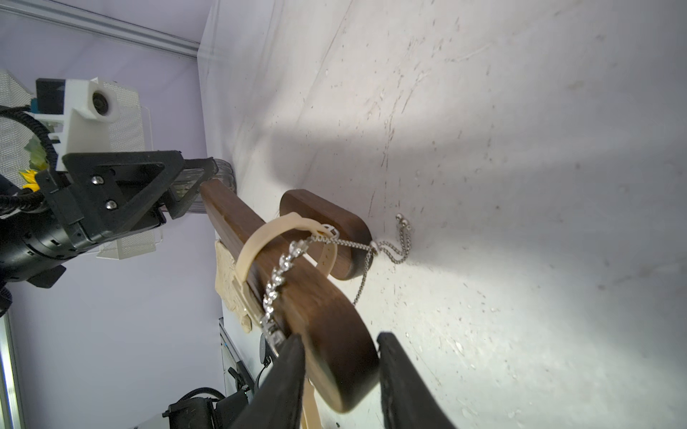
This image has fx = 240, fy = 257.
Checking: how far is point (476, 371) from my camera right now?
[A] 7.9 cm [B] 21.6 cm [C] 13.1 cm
[C]
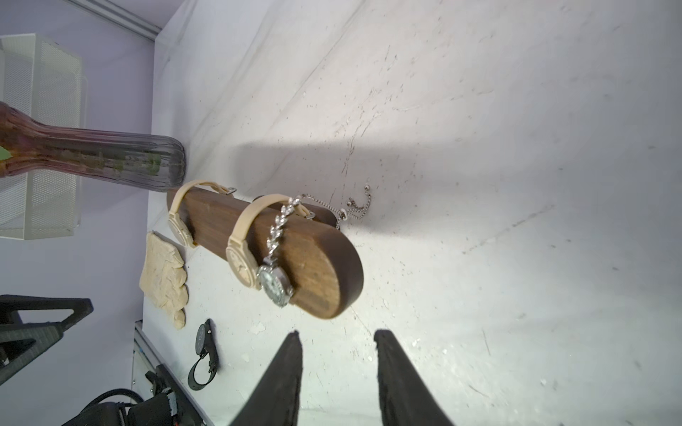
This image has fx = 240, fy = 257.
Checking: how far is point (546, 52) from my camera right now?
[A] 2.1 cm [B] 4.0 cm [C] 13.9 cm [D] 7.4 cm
[C]
